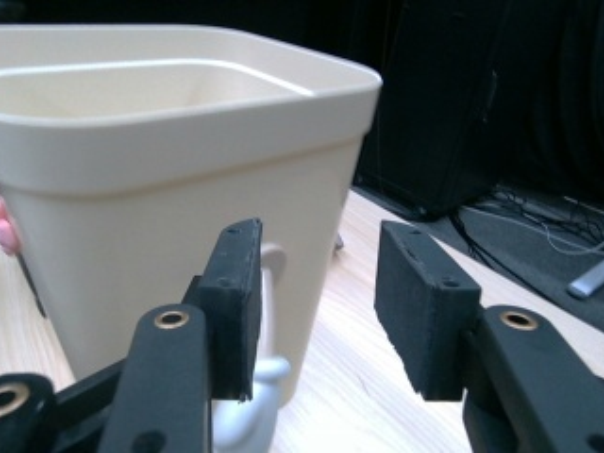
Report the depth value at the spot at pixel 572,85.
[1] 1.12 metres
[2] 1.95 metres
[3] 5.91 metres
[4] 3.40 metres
2
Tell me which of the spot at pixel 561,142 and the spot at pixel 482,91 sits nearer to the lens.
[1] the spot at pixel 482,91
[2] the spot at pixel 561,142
1
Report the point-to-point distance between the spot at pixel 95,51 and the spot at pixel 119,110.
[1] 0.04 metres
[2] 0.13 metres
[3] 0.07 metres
1
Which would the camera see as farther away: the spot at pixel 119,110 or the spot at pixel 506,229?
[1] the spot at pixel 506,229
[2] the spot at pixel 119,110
1
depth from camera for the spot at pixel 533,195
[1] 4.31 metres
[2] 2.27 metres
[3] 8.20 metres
2
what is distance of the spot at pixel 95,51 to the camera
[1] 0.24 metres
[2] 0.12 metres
1
